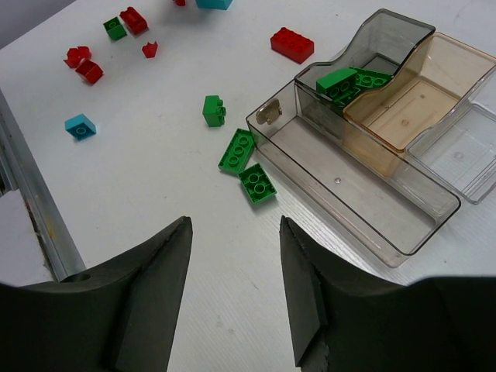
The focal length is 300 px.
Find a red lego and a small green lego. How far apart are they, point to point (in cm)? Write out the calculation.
Red lego: at (287, 42), depth ≈ 46.3 cm
Small green lego: at (214, 111), depth ≈ 41.8 cm
Gap across the image ≈ 16.0 cm
Depth gap = 46.3 - 41.8 = 4.5 cm
Total distance = √(gap across the image² + depth gap²) = √(16.0² + 4.5²) = 16.6 cm
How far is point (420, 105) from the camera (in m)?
0.39
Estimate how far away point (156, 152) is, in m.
0.45
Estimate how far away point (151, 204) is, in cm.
41.1
